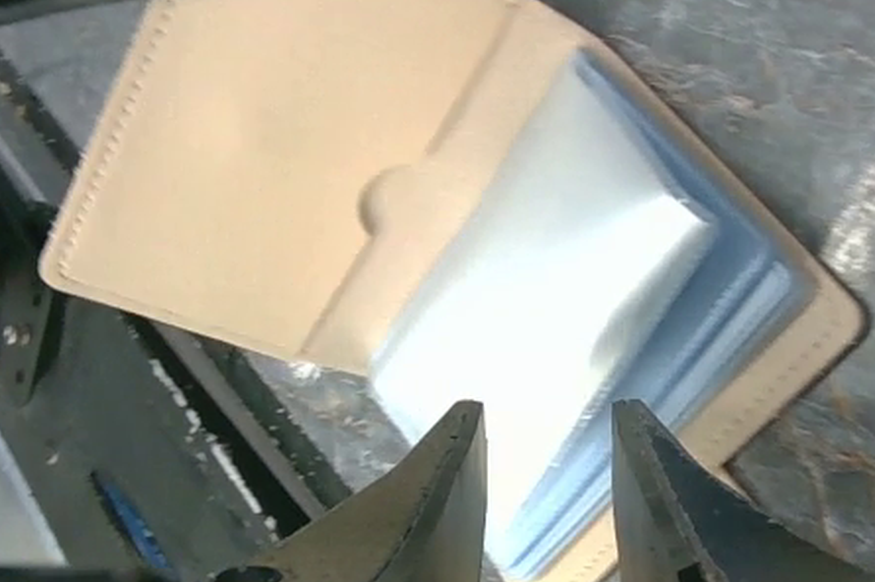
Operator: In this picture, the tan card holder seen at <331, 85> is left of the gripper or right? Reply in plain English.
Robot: To center on the tan card holder seen at <331, 85>, the arm must translate left.
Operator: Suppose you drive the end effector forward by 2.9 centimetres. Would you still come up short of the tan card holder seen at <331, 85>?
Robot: yep
